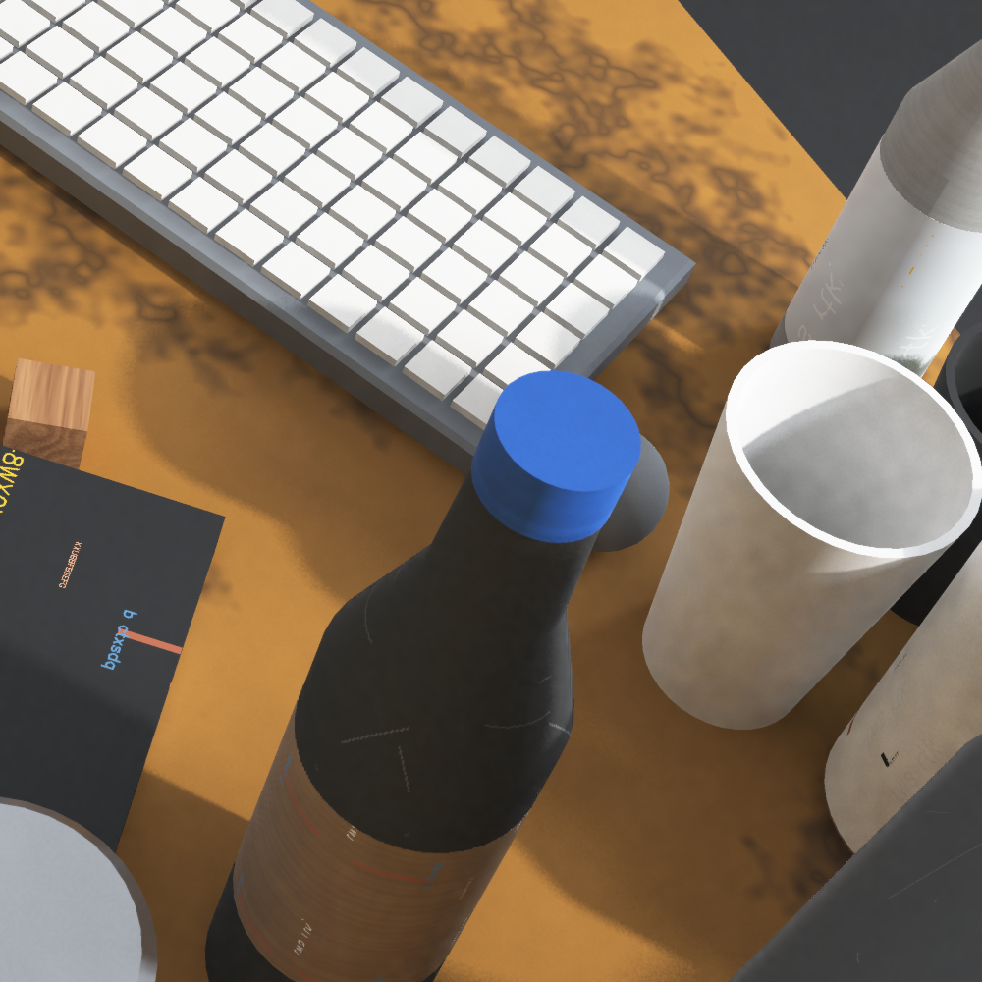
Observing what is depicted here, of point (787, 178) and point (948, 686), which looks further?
point (787, 178)

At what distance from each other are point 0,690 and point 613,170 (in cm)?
32.9

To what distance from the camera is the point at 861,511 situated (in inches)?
28.18

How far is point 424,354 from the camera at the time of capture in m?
0.76

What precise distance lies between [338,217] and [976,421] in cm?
21.8

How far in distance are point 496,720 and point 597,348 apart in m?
0.30

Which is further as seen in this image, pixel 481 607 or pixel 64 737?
pixel 64 737

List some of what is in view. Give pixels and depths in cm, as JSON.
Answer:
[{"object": "block", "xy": [49, 411], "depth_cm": 70.1}]

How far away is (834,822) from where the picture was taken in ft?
2.33

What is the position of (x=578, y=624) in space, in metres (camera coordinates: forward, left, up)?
(0.736, -0.027, -0.041)

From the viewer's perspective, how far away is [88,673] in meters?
0.66

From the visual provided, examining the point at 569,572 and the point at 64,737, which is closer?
the point at 569,572

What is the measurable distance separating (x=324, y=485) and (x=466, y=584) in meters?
0.26

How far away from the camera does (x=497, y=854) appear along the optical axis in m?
0.56

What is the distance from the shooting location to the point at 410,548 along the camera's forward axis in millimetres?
736

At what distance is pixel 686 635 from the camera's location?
2.310ft

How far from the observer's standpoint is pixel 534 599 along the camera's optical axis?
488 millimetres

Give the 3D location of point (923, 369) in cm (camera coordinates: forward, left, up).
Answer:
(80.9, -14.6, 4.1)
